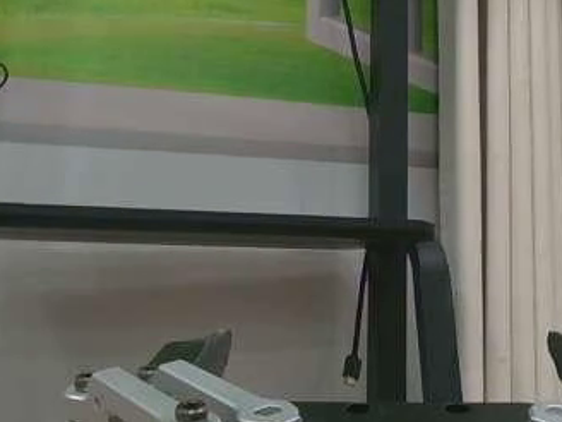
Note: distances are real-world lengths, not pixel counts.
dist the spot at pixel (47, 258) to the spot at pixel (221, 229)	34.0 cm
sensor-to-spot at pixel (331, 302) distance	95.6 cm
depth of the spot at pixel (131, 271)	90.2 cm
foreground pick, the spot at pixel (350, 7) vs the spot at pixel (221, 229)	The spot at pixel (221, 229)
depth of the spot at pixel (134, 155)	91.5 cm
